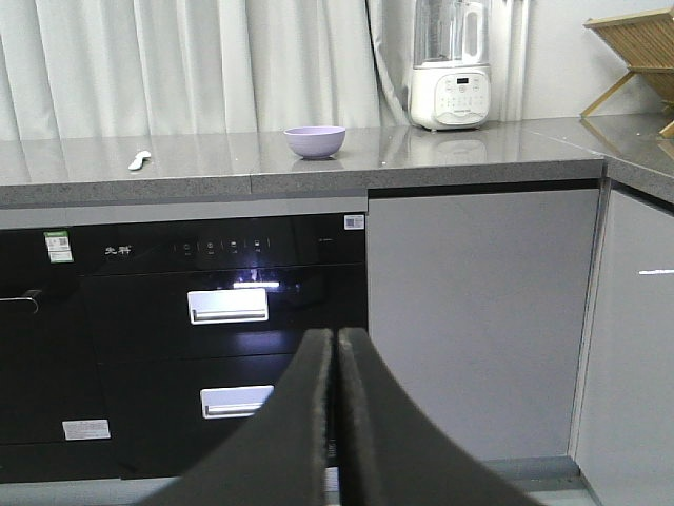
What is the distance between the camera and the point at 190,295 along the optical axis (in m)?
1.105

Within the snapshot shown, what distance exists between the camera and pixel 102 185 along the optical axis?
100.5 centimetres

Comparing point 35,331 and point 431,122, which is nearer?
point 35,331

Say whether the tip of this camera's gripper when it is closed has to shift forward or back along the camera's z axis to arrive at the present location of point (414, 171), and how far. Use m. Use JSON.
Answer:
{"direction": "forward", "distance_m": 0.890}

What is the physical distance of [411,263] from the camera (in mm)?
1086

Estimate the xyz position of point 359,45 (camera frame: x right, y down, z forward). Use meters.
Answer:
(0.068, -0.559, 1.548)

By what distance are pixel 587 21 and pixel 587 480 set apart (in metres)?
1.201

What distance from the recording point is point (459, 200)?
40.98 inches

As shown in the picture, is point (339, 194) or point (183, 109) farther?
point (183, 109)

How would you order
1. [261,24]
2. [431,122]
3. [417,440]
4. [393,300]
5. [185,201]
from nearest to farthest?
1. [417,440]
2. [185,201]
3. [393,300]
4. [431,122]
5. [261,24]

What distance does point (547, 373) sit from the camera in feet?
3.877

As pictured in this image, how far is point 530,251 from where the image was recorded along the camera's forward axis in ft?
3.541

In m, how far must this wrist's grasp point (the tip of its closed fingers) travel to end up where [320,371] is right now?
0.025

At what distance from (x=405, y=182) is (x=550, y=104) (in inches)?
33.09

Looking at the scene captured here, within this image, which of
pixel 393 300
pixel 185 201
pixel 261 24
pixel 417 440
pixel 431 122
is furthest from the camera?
pixel 261 24

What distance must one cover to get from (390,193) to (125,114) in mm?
974

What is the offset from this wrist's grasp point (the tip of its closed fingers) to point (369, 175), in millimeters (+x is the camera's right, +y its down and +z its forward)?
(63, -147, 891)

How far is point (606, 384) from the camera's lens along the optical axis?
3.519 feet

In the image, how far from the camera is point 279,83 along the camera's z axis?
5.230 feet

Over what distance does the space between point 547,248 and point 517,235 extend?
68 mm

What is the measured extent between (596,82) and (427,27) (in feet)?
1.785

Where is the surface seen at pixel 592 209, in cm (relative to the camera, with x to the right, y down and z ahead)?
(50.7, -5.4, 105.0)

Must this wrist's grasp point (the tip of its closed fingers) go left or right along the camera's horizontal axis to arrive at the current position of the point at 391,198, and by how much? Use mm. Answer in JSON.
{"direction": "right", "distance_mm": 109}

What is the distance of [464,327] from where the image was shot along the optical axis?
1138 mm

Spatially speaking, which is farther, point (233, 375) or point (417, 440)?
point (233, 375)

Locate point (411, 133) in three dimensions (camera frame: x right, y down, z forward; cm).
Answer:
(20.6, -28.4, 145.1)

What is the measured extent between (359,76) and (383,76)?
7.2cm
